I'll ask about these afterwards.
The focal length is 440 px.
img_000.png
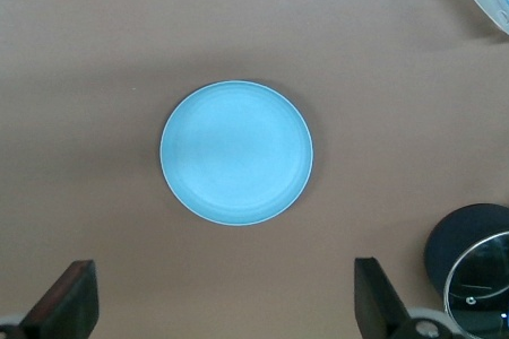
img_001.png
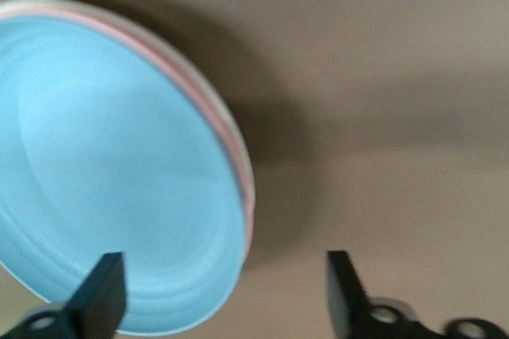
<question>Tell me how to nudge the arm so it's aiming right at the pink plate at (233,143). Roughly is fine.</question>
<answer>right by 0 cm and up by 4 cm</answer>
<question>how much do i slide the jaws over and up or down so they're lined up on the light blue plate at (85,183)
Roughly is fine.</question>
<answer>left by 9 cm and up by 0 cm</answer>
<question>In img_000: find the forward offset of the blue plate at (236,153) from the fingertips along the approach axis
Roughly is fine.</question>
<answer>43 cm</answer>
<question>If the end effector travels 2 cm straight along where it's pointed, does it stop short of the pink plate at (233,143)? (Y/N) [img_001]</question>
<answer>Y</answer>
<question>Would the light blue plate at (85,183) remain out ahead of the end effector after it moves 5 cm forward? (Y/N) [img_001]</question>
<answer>Y</answer>
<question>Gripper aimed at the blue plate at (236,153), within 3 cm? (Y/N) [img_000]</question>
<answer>N</answer>
